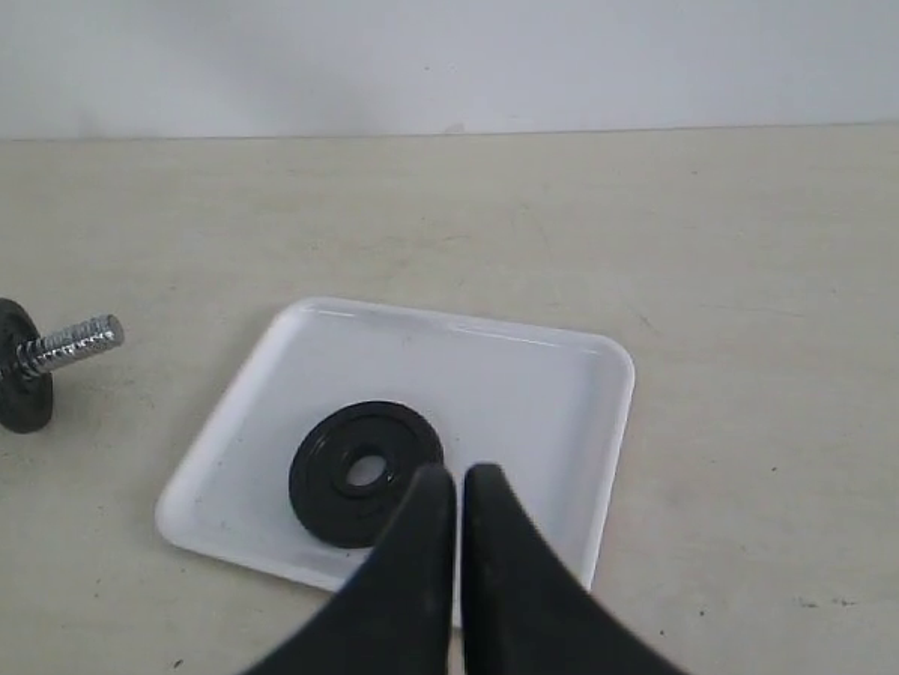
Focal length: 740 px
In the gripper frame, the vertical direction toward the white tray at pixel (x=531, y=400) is down.
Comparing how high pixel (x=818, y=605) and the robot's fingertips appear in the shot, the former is lower.
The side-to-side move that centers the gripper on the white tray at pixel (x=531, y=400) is 4.4 cm to the right.
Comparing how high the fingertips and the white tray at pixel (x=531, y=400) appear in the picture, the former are lower.
